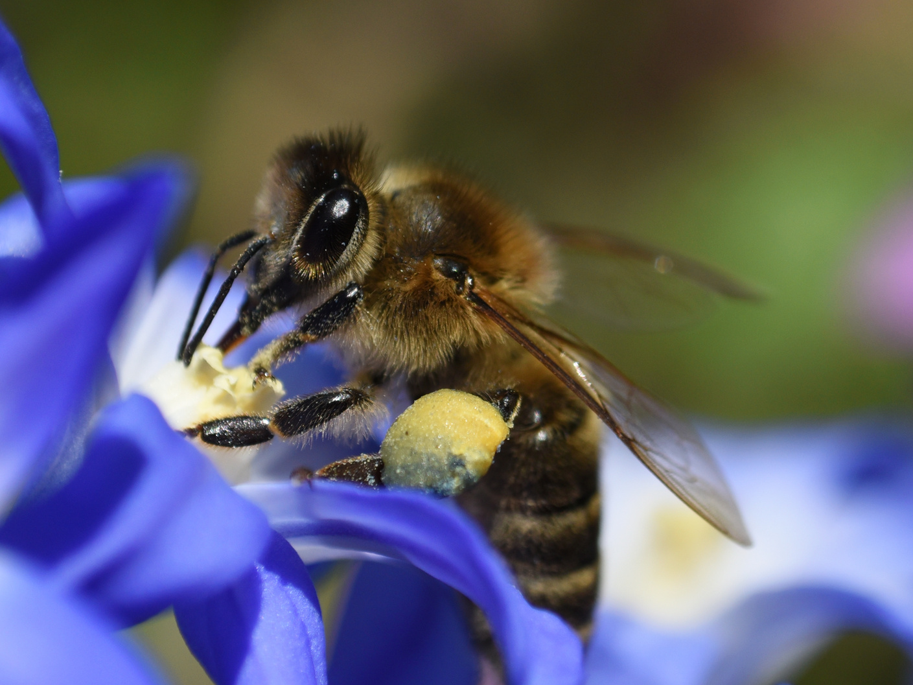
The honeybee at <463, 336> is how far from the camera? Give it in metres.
0.05

